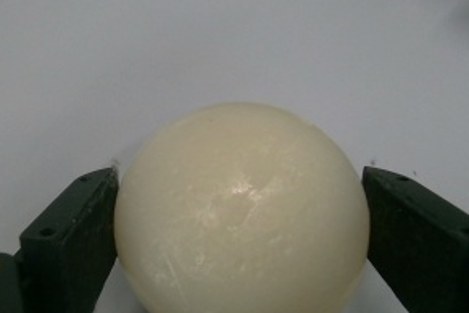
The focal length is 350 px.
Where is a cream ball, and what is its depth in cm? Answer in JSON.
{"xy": [242, 213], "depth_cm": 7.3}
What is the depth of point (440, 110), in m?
0.14
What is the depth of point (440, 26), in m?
0.16
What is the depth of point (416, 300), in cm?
7.6
